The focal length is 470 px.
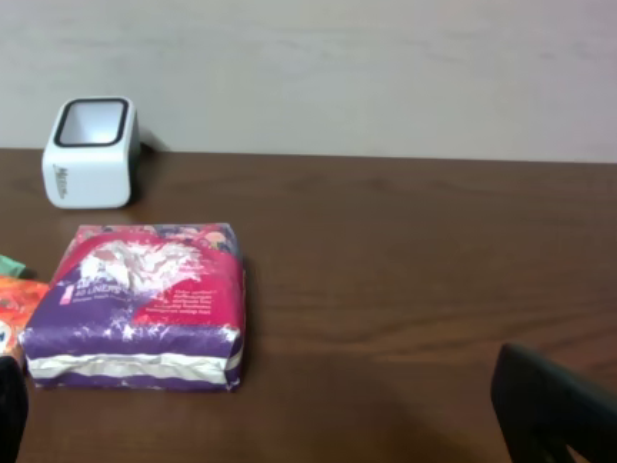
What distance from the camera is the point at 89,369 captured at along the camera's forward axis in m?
0.265

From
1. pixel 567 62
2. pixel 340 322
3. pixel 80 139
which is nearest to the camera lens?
pixel 340 322

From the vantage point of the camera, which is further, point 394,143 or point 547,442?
point 394,143

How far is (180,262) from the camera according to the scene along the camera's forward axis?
0.297 m

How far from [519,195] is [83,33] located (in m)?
0.532

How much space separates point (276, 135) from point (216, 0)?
0.171 meters

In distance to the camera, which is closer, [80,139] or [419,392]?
[419,392]

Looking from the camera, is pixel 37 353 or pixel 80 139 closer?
pixel 37 353

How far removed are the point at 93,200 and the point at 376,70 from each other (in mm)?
350

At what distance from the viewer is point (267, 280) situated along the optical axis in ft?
1.269

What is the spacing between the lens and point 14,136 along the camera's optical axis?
0.576m

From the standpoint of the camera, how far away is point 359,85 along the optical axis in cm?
55.8

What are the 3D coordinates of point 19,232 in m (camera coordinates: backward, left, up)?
(-0.421, 0.283, -0.001)

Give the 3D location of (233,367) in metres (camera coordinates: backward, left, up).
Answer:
(-0.275, 0.046, -0.082)

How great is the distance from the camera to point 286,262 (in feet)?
1.345

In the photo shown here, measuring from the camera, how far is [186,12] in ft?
1.660

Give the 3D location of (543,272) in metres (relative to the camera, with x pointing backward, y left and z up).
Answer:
(-0.423, -0.198, -0.035)

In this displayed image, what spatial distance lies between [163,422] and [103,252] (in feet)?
0.382

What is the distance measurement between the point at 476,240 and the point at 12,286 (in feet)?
1.304

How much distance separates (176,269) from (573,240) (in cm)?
37.6

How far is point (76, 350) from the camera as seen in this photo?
0.255m

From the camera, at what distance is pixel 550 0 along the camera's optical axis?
1.704 ft

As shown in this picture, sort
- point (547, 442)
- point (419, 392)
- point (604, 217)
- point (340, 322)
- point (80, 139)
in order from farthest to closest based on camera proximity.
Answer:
point (604, 217) → point (80, 139) → point (340, 322) → point (419, 392) → point (547, 442)
